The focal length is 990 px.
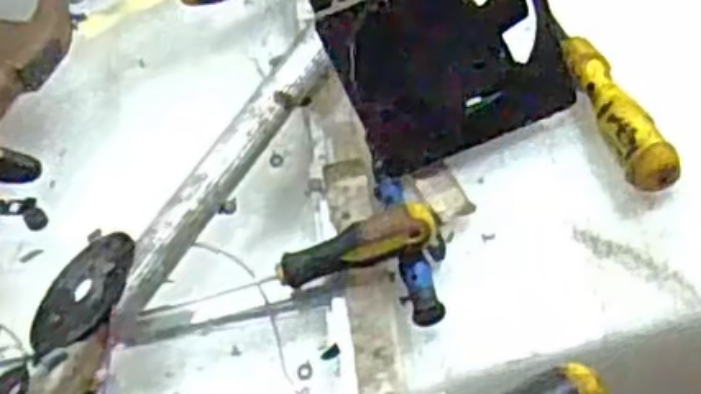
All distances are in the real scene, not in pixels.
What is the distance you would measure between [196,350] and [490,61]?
0.224m

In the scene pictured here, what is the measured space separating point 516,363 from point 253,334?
0.448ft

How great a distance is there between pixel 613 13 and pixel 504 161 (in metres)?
0.121

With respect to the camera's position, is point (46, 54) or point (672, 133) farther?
point (46, 54)

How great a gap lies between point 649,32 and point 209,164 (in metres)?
0.271

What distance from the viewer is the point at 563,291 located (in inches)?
20.20

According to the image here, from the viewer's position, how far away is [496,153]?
22.51 inches

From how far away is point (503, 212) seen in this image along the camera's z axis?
1.804 ft

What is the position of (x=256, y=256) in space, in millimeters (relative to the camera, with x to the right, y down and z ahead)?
(-53, 34, 568)

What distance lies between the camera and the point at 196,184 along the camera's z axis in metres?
0.541

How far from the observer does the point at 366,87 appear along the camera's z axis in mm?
547

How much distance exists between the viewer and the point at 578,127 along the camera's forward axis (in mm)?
559

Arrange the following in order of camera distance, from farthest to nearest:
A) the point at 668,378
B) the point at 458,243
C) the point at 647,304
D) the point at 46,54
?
the point at 668,378, the point at 46,54, the point at 458,243, the point at 647,304

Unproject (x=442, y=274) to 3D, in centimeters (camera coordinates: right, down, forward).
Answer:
(5.1, 4.3, 54.2)

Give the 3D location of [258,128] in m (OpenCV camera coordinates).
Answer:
(-0.052, -0.039, 0.563)

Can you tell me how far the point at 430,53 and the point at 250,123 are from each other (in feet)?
0.361

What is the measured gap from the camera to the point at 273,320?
20.58 inches

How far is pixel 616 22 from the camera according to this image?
590 mm

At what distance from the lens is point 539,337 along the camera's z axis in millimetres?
506

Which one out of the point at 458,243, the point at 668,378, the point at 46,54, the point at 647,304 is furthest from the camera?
the point at 668,378

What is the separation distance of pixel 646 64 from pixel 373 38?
6.49 inches

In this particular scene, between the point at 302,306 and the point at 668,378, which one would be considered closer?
the point at 302,306
